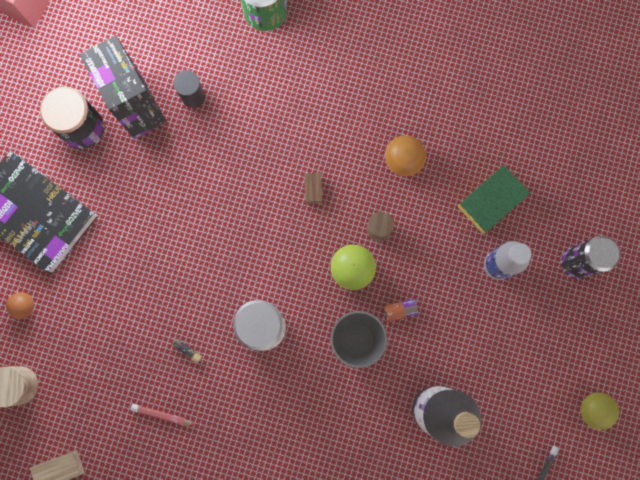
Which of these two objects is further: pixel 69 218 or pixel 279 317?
pixel 69 218

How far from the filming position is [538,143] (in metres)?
1.393

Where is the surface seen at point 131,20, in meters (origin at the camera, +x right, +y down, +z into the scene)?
(-0.321, -0.374, 1.424)

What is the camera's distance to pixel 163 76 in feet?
4.628

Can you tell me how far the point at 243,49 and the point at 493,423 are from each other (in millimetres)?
742

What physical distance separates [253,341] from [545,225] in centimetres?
51.8

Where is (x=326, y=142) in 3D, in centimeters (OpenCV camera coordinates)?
(1.1, -16.3, 139.4)

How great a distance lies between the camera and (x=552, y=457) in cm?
131.3

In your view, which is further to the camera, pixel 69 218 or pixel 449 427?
pixel 69 218

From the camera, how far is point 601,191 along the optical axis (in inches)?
54.38

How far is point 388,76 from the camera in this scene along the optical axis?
140.9 centimetres

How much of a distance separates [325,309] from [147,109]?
1.393ft

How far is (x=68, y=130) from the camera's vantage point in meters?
1.287

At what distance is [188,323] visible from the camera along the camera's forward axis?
4.442 ft

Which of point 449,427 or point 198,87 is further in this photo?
point 198,87

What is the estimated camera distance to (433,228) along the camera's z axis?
54.08 inches

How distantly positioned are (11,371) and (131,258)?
253mm

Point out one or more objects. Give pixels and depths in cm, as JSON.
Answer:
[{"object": "battery", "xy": [401, 310], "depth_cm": 133.0}, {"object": "block", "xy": [59, 468], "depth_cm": 129.6}]
